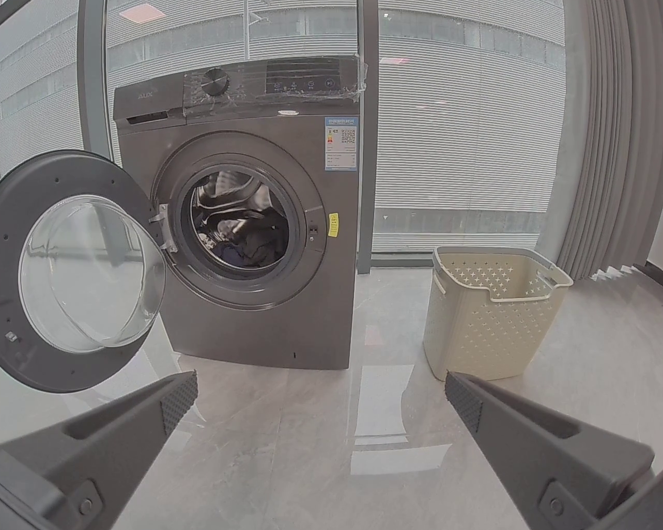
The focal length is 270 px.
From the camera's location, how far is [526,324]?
2.100 feet

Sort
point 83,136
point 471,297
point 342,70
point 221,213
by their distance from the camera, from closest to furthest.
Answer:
1. point 342,70
2. point 471,297
3. point 221,213
4. point 83,136

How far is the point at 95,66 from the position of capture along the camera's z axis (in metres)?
0.88

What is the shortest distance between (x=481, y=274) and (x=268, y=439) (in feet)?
2.63

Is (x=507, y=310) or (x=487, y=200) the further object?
(x=487, y=200)

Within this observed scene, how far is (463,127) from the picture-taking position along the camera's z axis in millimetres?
1100

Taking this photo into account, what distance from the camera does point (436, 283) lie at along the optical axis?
0.74 metres

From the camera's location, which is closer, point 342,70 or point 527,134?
point 342,70

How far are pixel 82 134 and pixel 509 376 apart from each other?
2179mm

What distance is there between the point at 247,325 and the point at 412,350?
0.55 metres

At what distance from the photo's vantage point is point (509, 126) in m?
1.08

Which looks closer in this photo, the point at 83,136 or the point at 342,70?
the point at 342,70

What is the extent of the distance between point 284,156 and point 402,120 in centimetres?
82.5

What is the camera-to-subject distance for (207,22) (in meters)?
0.90

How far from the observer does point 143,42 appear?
912mm

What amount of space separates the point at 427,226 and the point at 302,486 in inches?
48.67

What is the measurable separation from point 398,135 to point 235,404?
4.008 feet

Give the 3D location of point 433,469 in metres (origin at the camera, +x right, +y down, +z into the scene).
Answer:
(0.241, 0.482, 0.532)

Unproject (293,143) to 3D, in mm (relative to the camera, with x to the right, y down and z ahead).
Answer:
(-76, -245, 506)

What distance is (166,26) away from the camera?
88.7 centimetres

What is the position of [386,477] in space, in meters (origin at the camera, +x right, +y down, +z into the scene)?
(0.129, 0.485, 0.524)

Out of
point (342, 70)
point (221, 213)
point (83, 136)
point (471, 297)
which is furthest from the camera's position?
point (83, 136)

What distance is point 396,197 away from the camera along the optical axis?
128.4cm
